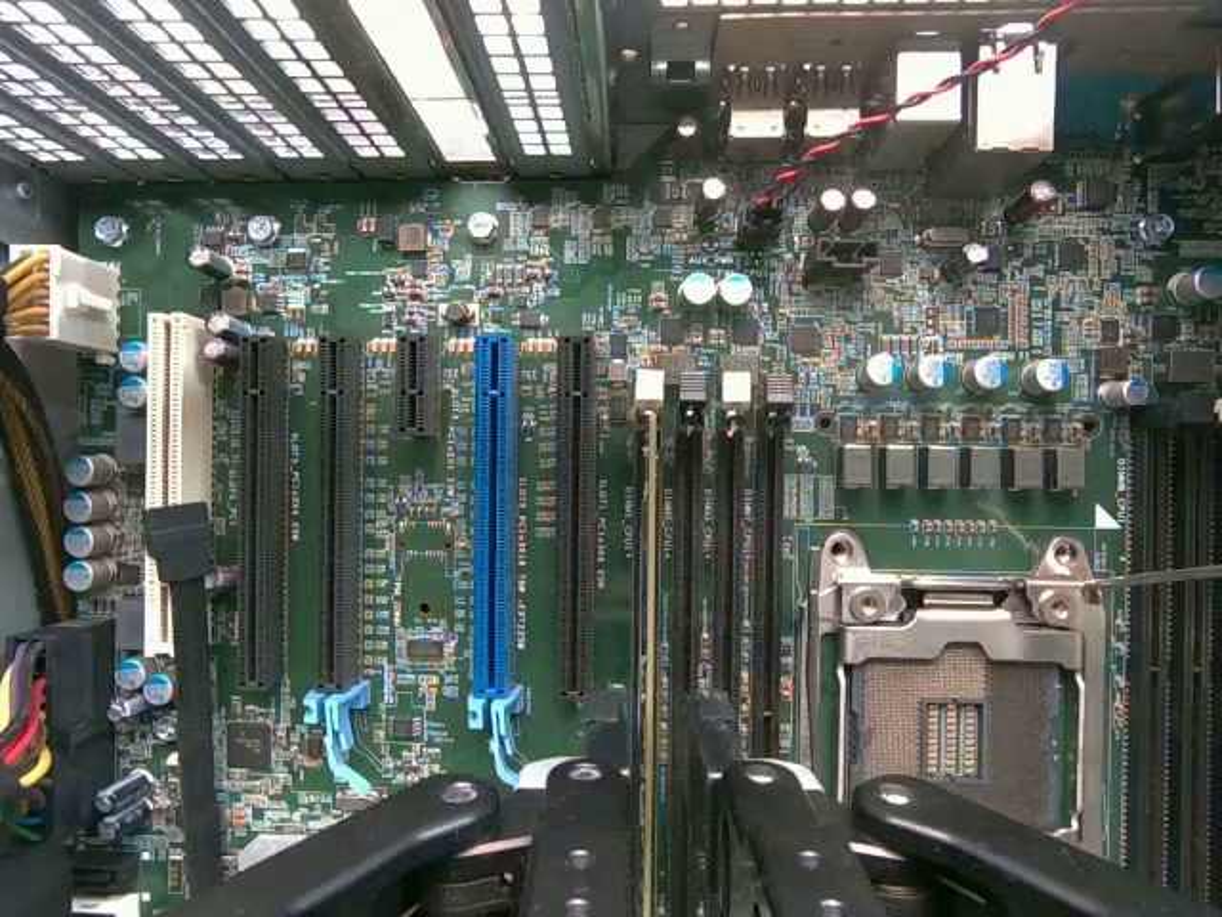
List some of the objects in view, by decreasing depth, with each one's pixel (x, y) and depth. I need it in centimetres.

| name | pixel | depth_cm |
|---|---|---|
| silver cylindrical capacitor | [98, 539] | 19.4 |
| silver cylindrical capacitor | [96, 505] | 19.4 |
| silver cylindrical capacitor | [96, 469] | 19.4 |
| silver cylindrical capacitor | [81, 575] | 19.2 |
| black PCIe slot | [577, 446] | 19.0 |
| black PCIe slot | [264, 362] | 18.9 |
| black PCIe slot | [340, 360] | 18.8 |
| silver cylindrical capacitor | [205, 260] | 18.8 |
| silver cylindrical capacitor | [695, 291] | 18.6 |
| white PCI slot | [180, 381] | 18.6 |
| silver cylindrical capacitor | [879, 371] | 18.4 |
| silver cylindrical capacitor | [928, 373] | 18.3 |
| silver cylindrical capacitor | [984, 375] | 18.3 |
| silver cylindrical capacitor | [1043, 377] | 18.2 |
| silver cylindrical capacitor | [711, 197] | 18.2 |
| silver cylindrical capacitor | [1131, 392] | 18.2 |
| silver cylindrical capacitor | [829, 207] | 18.1 |
| silver cylindrical capacitor | [1201, 285] | 18.1 |
| silver cylindrical capacitor | [967, 260] | 18.0 |
| silver cylindrical capacitor | [1039, 195] | 17.8 |

